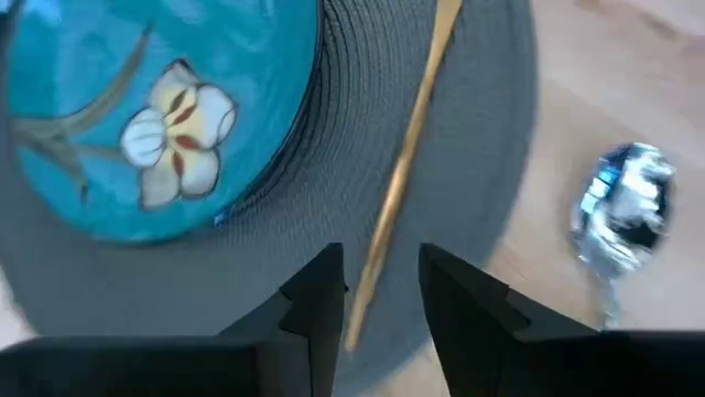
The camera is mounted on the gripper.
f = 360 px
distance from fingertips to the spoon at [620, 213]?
106 mm from the fingertips.
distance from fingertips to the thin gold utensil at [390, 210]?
70 mm from the fingertips.
